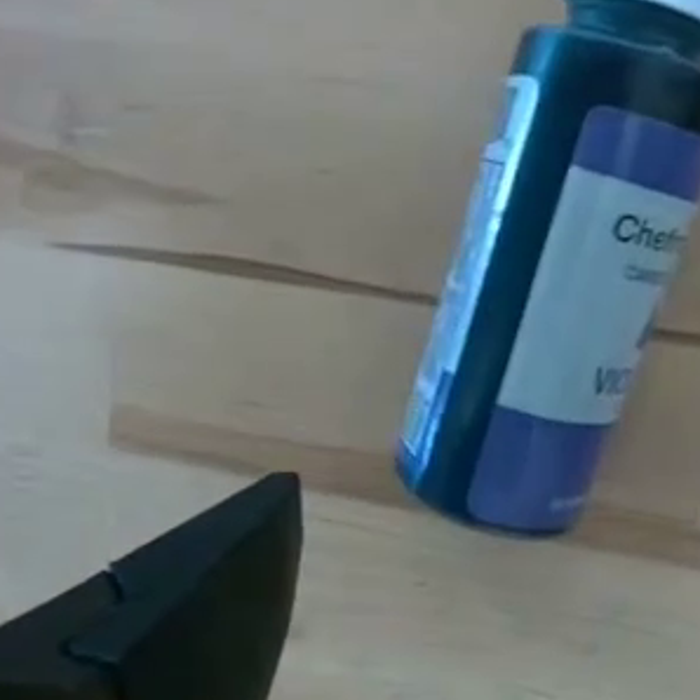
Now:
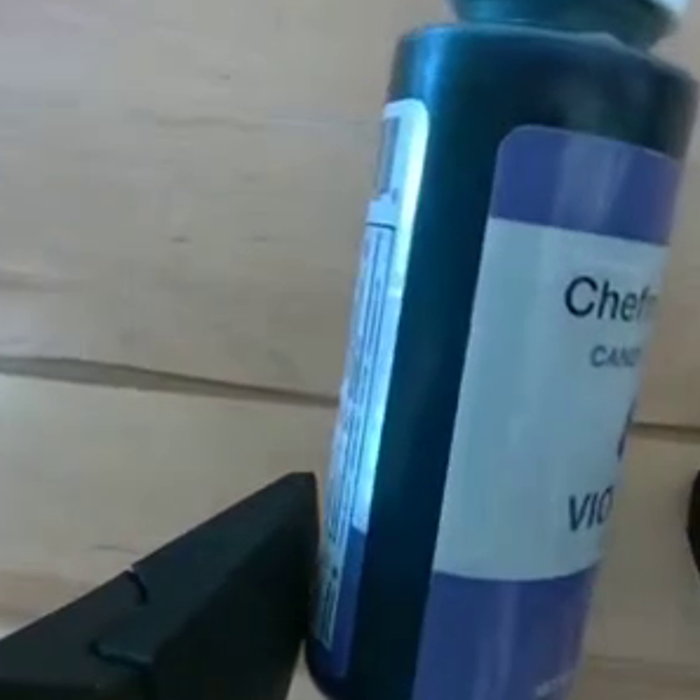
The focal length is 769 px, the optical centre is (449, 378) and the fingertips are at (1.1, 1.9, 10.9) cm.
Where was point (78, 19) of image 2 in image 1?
[267, 2]
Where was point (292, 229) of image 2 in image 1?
[418, 166]
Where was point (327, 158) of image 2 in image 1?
[457, 110]
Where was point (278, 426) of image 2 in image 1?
[386, 315]
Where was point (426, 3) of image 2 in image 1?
out of view
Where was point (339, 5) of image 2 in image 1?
[477, 0]
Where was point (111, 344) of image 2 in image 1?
[264, 247]
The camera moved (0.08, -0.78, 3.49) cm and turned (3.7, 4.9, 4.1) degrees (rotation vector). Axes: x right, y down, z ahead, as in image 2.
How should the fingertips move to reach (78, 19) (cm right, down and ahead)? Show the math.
Match in image 1: (267, 2)
Lens distortion: small
Without the rotation = (267, 2) rotated by (-3.7, -4.9, -4.1) degrees = (177, 69)
Shift in x = 177 - 78 = 99 px
Pixels from centre = 177 - 449 = -272 px
Depth = (focal length · move right - pixels from centre · move ahead) / shift = (769 · 0.08 - (-272) · 3.49) / 99 = (61.52 - (-949.28)) / 99 = 1010.8 / 99 = 10.2 cm
Right of the camera = (x - centre x) · depth / focal length = (78 - 449) · 10.2 / 769 = -4.9 cm
Down from the camera = (y - centre y) · depth / focal length = (19 - 378) · 10.2 / 769 = -4.8 cm
Offset = (right, down, depth) - fingertips = (-4.9, -4.8, 10.2) - (1.1, 1.9, 10.9) = (-6.0, -6.7, -0.7) cm
Between the fingers? no
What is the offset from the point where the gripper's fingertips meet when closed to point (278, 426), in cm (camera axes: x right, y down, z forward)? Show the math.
Match in image 1: (386, 315)
Lens distortion: small
Without the rotation = (386, 315) rotated by (-3.7, -4.9, -4.1) degrees = (317, 371)
Shift in y = 371 - 426 = -55 px
Pixels from centre = 371 - 378 = -7 px
Depth = (focal length · move down - pixels from centre · move ahead) / shift = (769 · (-0.78) - (-7) · 3.49) / (-55) = (-599.82 - (-24.43)) / (-55) = -575.39 / (-55) = 10.5 cm
Right of the camera = (x - centre x) · depth / focal length = (278 - 449) · 10.5 / 769 = -2.3 cm
Down from the camera = (y - centre y) · depth / focal length = (426 - 378) · 10.5 / 769 = 0.7 cm
Offset = (right, down, depth) - fingertips = (-2.3, 0.7, 10.5) - (1.1, 1.9, 10.9) = (-3.4, -1.2, -0.4) cm
Between the fingers? maybe
